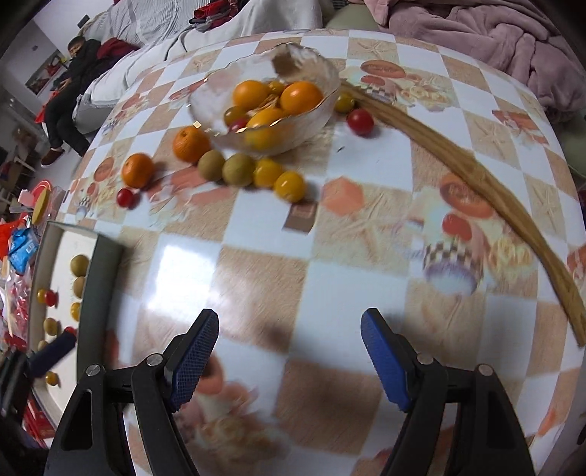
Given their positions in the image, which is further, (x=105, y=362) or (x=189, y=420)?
(x=105, y=362)

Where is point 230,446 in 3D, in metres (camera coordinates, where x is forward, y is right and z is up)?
(0.114, -0.046, -0.151)

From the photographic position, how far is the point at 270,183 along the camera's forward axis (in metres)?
0.164

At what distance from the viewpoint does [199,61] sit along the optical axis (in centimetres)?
28.3

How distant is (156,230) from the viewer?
0.185 m

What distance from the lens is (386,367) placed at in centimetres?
7.6

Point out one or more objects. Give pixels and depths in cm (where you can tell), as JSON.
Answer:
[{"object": "glass bowl", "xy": [204, 103]}, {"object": "red tomato", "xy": [360, 122], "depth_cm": 16.5}, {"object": "table", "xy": [333, 289], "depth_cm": 14.2}, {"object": "long curved wooden strip", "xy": [465, 159], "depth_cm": 14.4}]

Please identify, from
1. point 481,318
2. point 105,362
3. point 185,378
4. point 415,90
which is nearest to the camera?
point 185,378

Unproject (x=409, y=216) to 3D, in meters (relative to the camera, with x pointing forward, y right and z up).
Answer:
(0.148, 0.081, 0.016)

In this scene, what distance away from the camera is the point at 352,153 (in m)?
0.172

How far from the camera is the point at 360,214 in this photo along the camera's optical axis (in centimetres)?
15.5

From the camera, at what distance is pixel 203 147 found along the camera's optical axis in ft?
0.616

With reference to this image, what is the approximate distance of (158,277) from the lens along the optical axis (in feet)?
0.552

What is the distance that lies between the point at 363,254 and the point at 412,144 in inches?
4.23

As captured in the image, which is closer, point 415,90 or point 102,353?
point 102,353

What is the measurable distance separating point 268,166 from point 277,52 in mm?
134

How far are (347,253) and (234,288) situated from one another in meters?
0.080

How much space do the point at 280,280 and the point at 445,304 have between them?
0.369 feet
